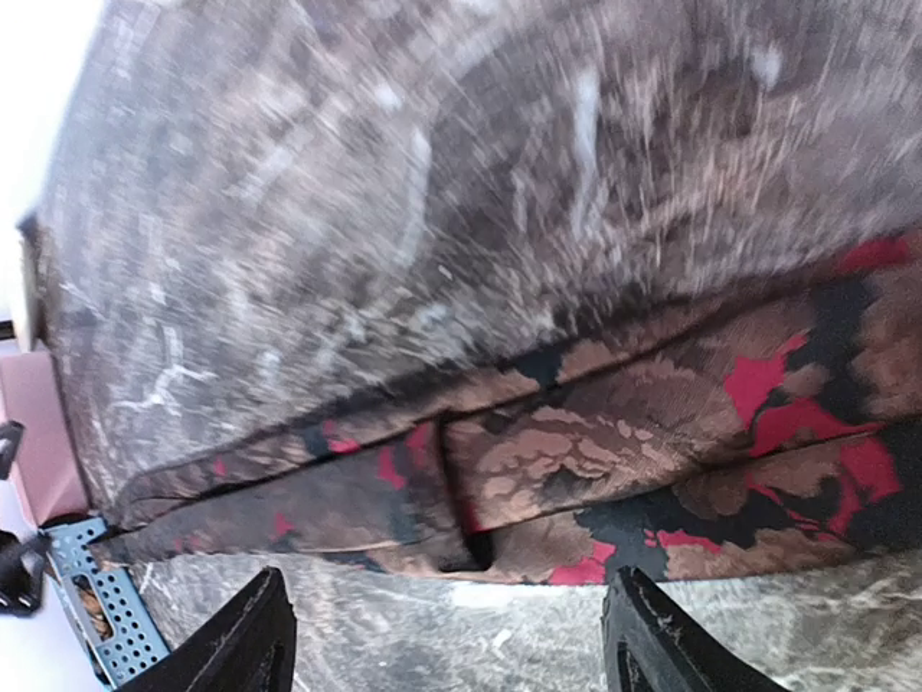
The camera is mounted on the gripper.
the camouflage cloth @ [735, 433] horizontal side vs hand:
Right.
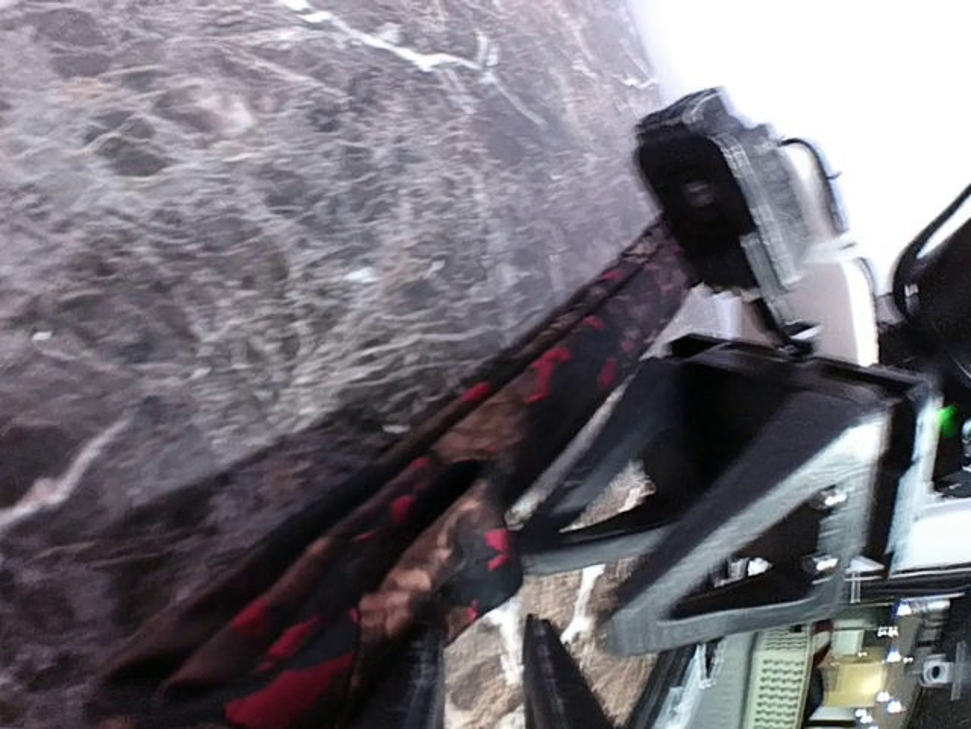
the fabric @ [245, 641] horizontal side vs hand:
Left.
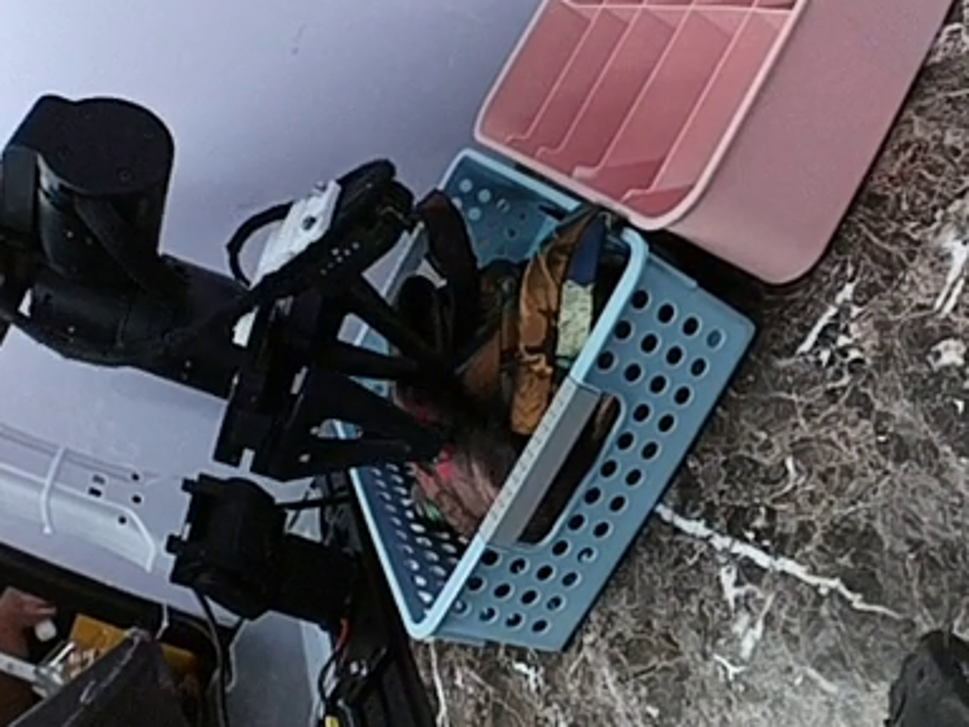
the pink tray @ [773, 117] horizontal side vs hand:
Right.
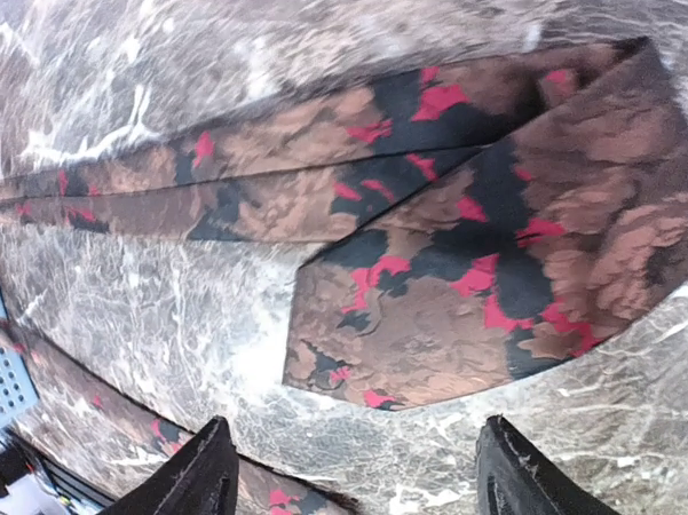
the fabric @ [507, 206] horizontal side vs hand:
Right.
